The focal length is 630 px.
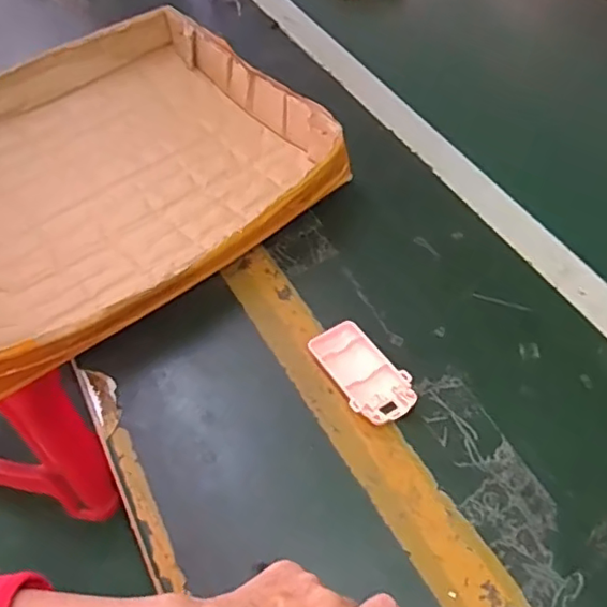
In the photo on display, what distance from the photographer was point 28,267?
0.590 metres

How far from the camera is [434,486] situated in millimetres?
454

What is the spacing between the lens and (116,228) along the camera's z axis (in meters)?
0.618

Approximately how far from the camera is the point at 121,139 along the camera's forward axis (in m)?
0.699

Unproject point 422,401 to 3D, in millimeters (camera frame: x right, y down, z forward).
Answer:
(92, 78, 495)

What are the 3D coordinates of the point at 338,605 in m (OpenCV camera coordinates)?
(0.018, 0.164, 0.336)

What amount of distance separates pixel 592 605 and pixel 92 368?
0.407 metres

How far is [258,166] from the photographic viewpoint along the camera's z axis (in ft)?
2.209

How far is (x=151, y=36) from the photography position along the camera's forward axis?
75.5 centimetres

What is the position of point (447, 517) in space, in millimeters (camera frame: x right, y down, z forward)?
(100, 151, 440)

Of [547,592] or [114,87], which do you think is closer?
[547,592]

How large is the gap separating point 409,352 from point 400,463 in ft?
0.321

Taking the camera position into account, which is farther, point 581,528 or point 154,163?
point 154,163

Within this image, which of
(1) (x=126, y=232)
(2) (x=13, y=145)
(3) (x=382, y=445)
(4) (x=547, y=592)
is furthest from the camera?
(2) (x=13, y=145)

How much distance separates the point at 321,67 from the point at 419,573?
595mm

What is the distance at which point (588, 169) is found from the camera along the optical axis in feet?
3.264

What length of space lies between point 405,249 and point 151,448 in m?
0.292

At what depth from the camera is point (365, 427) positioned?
18.99 inches

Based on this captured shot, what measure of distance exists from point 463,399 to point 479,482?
0.222ft

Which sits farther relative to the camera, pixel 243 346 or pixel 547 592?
pixel 243 346

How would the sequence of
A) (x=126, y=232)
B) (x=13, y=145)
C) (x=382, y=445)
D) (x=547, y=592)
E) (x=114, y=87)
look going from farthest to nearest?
(x=114, y=87), (x=13, y=145), (x=126, y=232), (x=382, y=445), (x=547, y=592)

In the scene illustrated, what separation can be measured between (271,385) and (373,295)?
127 millimetres

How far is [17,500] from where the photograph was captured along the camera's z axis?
1.278m
